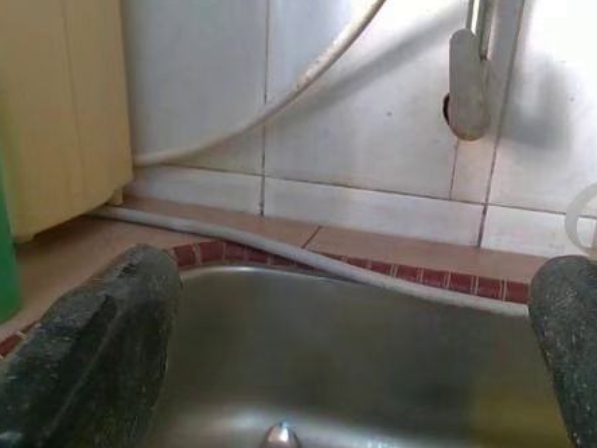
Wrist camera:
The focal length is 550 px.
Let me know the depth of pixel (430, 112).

42.2 cm

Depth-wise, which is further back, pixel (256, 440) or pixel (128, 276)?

Pixel (256, 440)

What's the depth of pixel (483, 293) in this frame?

36.9 cm

